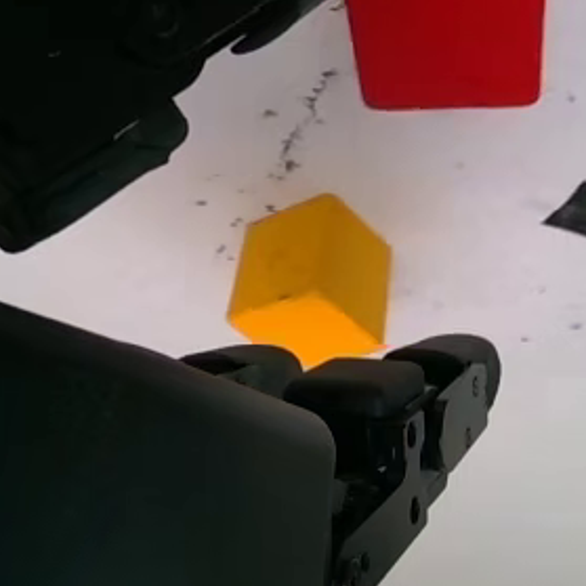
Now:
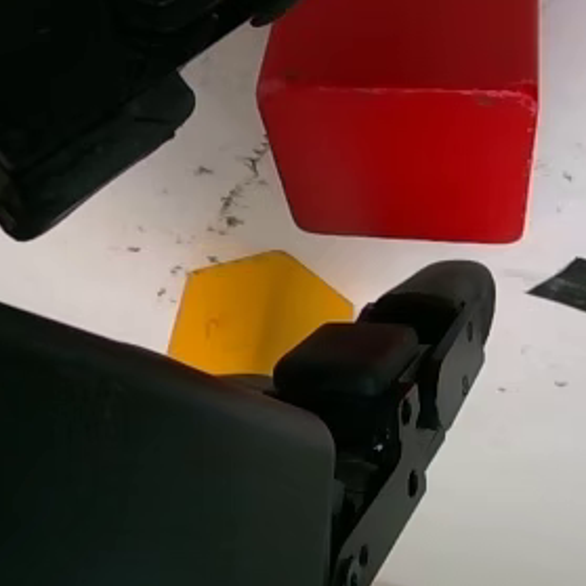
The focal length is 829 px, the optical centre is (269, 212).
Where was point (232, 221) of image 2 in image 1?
[290, 165]
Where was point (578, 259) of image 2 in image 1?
[584, 183]
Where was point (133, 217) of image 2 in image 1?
[203, 167]
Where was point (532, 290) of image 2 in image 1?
[547, 220]
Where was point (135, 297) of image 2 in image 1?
[197, 255]
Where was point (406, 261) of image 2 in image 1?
[438, 197]
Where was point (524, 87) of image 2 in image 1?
out of view
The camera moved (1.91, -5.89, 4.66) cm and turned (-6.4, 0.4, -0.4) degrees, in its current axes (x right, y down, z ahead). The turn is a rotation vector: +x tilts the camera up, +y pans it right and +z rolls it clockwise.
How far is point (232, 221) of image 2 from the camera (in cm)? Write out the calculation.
Same point in image 1: (290, 165)
Lens distortion: small
Corrected for the turn = (290, 165) rotated by (6.4, -0.4, 0.4) degrees = (285, 71)
Shift in y = 71 - 221 = -150 px
Pixels from centre = 71 - 212 = -141 px
Depth = (focal length · move down - pixels from centre · move ahead) / shift = (829 · (-5.89) - (-141) · 4.66) / (-150) = (-4882.81 - (-657.06)) / (-150) = -4225.75 / (-150) = 28.2 cm
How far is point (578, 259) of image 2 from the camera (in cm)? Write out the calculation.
Same point in image 1: (584, 183)
Lens distortion: small
Corrected for the turn = (584, 183) rotated by (6.4, -0.4, 0.4) degrees = (581, 92)
Shift in y = 92 - 259 = -167 px
Pixels from centre = 92 - 212 = -120 px
Depth = (focal length · move down - pixels from centre · move ahead) / shift = (829 · (-5.89) - (-120) · 4.66) / (-167) = (-4882.81 - (-559.2)) / (-167) = -4323.61 / (-167) = 25.9 cm
